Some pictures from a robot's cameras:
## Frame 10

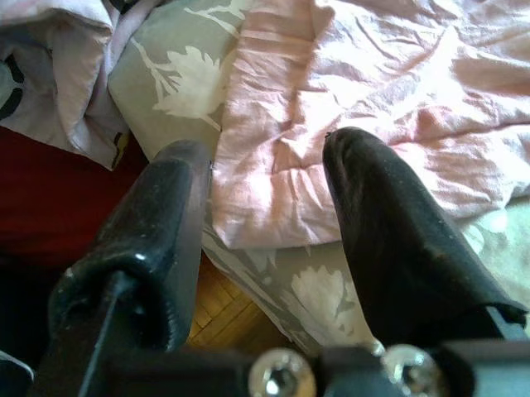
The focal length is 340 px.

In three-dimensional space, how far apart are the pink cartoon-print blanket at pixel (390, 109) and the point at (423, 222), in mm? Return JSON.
{"answer_mm": 153}
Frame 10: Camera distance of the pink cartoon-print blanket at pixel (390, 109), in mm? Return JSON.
{"answer_mm": 194}
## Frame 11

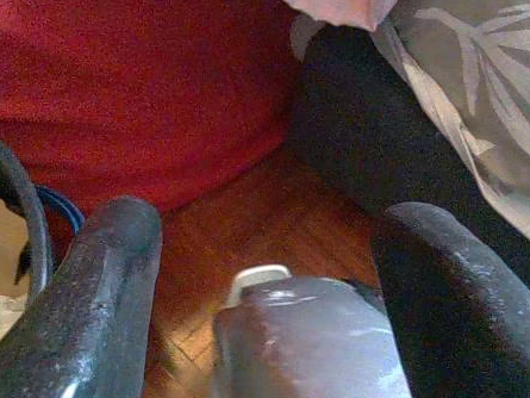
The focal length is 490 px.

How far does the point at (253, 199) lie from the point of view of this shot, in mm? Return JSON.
{"answer_mm": 610}
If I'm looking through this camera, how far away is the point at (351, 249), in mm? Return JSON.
{"answer_mm": 590}
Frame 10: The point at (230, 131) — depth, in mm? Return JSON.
{"answer_mm": 218}
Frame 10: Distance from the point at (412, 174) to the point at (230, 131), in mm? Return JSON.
{"answer_mm": 163}
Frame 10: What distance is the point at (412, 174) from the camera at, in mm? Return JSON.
{"answer_mm": 69}
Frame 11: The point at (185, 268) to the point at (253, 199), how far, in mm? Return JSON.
{"answer_mm": 122}
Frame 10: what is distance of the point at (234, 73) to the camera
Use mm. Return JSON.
{"answer_mm": 228}
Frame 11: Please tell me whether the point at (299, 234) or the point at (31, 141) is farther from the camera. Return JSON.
{"answer": "point at (299, 234)"}
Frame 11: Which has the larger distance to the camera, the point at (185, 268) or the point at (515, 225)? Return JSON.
{"answer": "point at (185, 268)"}
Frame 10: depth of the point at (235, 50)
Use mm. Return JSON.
{"answer_mm": 233}
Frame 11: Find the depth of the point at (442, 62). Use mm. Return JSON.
{"answer_mm": 368}
